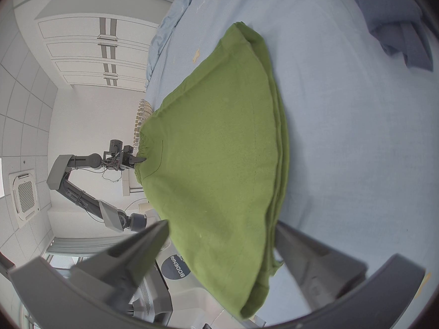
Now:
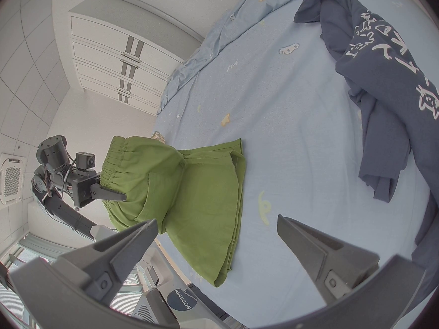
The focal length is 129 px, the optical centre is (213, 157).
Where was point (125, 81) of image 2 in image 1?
[108, 64]
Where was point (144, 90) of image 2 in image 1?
[129, 67]
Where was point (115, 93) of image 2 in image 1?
[102, 78]
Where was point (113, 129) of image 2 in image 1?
[110, 115]
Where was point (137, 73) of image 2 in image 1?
[117, 52]
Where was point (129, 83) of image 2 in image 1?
[113, 65]
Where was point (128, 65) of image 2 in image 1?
[107, 47]
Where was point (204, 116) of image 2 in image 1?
[178, 63]
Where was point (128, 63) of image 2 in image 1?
[106, 45]
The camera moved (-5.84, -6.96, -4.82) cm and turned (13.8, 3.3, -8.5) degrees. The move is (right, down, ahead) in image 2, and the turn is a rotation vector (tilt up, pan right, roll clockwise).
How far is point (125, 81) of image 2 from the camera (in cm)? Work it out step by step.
Match in image 1: (108, 64)
Lens distortion: too large to triangulate
Depth by eye ≈ 149.7 cm
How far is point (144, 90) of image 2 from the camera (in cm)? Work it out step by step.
Match in image 1: (129, 67)
Lens distortion: too large to triangulate
Depth by eye ≈ 168.1 cm
